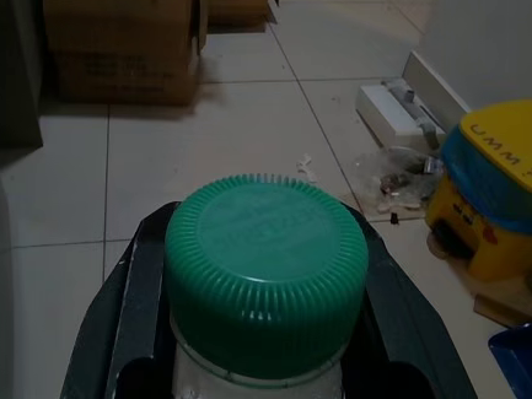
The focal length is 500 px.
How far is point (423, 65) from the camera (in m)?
1.380
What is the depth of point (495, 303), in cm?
91.9
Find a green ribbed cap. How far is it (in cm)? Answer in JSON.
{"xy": [267, 253], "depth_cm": 6.5}
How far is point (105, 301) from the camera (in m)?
0.072
